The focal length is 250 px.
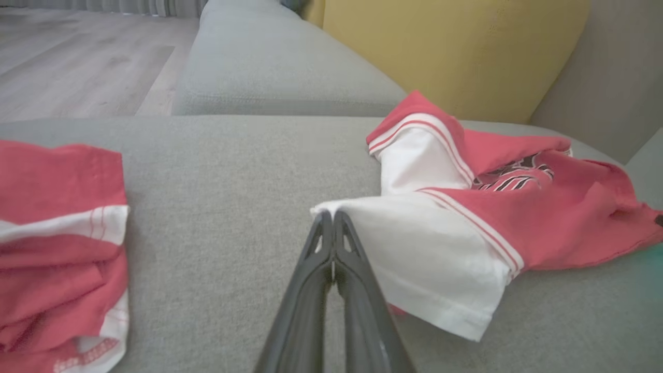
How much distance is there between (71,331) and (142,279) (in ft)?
0.128

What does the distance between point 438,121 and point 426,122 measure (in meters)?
0.011

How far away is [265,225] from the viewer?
18.9 cm

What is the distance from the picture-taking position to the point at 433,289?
13.2 cm

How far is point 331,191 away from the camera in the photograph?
8.96 inches

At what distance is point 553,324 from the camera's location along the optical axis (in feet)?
0.552

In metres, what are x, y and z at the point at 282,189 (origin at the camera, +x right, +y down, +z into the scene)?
(-0.043, -0.007, 0.221)

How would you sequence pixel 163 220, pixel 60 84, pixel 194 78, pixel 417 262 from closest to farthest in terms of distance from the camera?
pixel 417 262 < pixel 163 220 < pixel 194 78 < pixel 60 84

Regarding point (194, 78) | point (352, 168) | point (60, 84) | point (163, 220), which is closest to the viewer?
point (163, 220)

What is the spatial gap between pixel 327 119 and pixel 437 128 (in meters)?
0.181

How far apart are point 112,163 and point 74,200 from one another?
34 mm

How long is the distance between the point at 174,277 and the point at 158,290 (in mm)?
11

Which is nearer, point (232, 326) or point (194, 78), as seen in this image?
point (232, 326)

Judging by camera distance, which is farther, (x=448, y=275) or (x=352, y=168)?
(x=352, y=168)

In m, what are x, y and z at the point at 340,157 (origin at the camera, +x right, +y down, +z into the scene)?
(0.009, -0.043, 0.276)

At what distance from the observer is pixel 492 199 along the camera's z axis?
174 millimetres

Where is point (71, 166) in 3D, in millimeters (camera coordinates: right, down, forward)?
(-174, -21, 161)

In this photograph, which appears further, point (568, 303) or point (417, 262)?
point (568, 303)

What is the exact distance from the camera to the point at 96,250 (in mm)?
138

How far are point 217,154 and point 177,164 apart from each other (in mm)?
37

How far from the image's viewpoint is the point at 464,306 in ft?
0.448

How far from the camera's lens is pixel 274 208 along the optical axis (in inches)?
7.98

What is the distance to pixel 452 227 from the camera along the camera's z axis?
133 millimetres
